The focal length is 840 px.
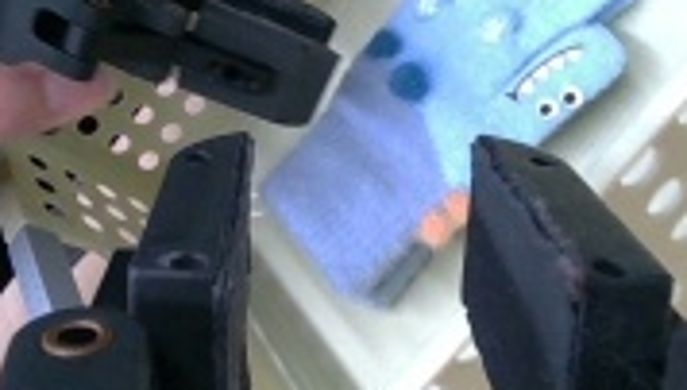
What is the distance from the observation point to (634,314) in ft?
0.246

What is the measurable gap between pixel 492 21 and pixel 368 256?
81mm

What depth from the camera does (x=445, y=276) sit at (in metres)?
0.260

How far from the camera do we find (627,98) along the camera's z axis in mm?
245

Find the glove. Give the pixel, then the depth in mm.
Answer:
[484, 83], 248 mm

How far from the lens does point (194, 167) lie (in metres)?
0.094

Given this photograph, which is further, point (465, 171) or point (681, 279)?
point (465, 171)

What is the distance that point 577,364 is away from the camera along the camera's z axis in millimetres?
77

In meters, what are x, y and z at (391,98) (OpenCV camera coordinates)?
(0.014, -0.030, 0.261)

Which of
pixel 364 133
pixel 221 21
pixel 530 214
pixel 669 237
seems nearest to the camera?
pixel 530 214

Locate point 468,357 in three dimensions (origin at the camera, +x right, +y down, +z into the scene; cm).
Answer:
(2.3, 3.0, 16.4)

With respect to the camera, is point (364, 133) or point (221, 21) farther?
point (364, 133)

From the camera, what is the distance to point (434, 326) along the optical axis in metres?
0.256

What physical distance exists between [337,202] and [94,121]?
0.121 meters

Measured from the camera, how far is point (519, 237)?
8.9 cm

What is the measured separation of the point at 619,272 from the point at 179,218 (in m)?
0.041

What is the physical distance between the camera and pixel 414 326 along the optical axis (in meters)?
0.260

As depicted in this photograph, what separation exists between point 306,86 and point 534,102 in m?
0.065
